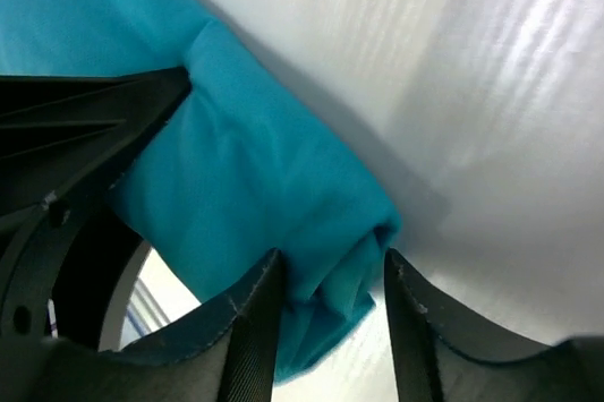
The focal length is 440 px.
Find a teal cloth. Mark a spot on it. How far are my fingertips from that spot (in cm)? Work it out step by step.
Where the fingertips would meet: at (332, 259), depth: about 14.9 cm
Teal cloth: at (245, 176), depth: about 15.5 cm
Forward = object depth - fingertip depth = 15.5 - 14.9 = 0.6 cm
Right of the fingertips: about -3.0 cm
Down from the fingertips: about -2.8 cm
Distance = sqrt(forward^2 + right^2 + down^2) = sqrt(0.6^2 + (-3.0)^2 + (-2.8)^2) = 4.1 cm
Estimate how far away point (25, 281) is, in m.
0.117
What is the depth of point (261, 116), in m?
0.153
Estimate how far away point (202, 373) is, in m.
0.060
